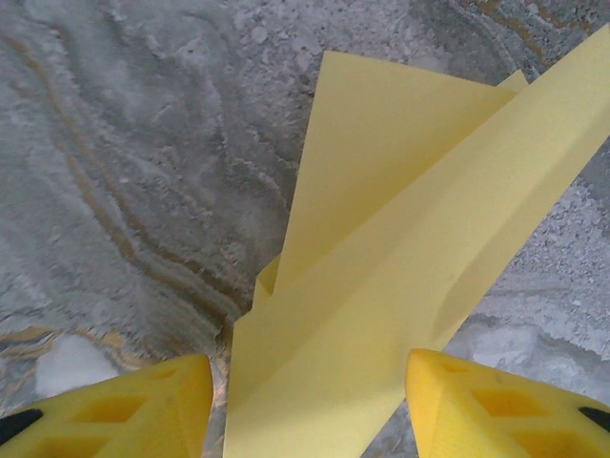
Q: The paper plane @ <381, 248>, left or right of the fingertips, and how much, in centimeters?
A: 2.0 cm right.
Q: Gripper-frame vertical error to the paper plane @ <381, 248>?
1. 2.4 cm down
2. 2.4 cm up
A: 2
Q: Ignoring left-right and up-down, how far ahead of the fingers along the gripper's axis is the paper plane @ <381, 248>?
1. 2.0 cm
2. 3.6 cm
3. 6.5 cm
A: 1
